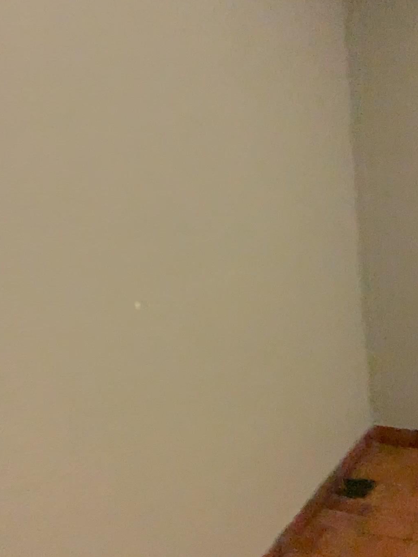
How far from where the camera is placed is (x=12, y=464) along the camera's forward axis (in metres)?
1.37

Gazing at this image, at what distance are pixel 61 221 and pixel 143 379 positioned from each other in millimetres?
508

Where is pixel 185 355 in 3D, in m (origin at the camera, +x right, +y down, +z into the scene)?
(-0.07, 0.23, 1.95)

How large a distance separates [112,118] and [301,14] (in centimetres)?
144

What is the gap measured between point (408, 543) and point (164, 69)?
1853 mm

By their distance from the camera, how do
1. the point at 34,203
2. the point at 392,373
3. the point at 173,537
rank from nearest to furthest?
the point at 34,203 < the point at 173,537 < the point at 392,373

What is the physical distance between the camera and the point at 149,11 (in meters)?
1.82

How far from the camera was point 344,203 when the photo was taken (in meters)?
3.10

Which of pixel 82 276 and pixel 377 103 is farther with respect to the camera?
pixel 377 103

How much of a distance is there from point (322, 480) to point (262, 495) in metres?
0.56

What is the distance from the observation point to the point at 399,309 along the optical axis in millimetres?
3091

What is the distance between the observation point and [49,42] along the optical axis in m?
1.48

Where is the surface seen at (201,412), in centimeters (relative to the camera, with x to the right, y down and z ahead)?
(-2, 42, 203)

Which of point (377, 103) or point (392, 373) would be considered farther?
point (392, 373)

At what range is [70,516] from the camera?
59.6 inches

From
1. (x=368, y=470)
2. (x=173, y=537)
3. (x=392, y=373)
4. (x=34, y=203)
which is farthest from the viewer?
(x=392, y=373)

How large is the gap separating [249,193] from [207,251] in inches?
14.7

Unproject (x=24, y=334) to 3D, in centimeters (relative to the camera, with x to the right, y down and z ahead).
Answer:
(-39, 12, 141)

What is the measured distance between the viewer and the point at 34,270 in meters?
1.43

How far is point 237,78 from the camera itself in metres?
2.26

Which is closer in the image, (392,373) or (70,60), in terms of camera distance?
(70,60)

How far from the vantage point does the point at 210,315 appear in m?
2.08

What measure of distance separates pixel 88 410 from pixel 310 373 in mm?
1433
